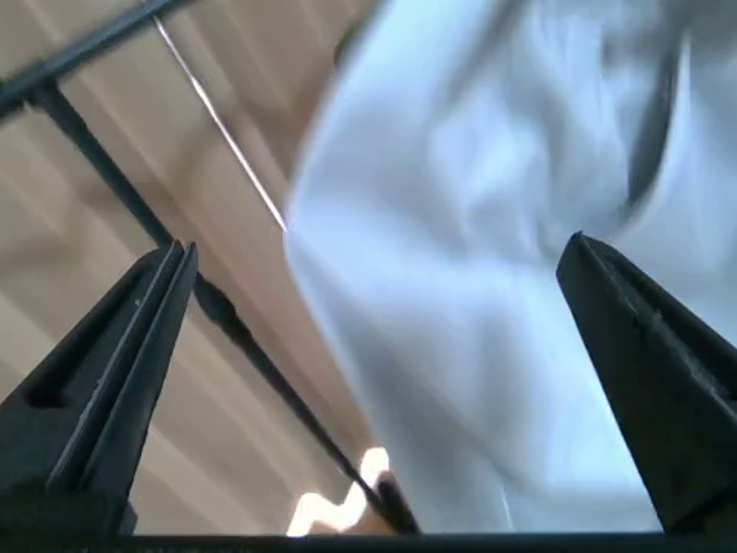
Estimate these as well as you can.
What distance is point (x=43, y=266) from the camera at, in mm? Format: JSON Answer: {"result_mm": 644}
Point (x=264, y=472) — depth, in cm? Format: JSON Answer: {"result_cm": 100.5}
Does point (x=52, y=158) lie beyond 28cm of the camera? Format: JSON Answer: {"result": true}
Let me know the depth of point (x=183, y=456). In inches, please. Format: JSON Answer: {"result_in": 35.1}
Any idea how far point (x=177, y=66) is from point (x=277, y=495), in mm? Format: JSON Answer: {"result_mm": 859}
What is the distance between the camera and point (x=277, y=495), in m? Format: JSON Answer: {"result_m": 1.054}
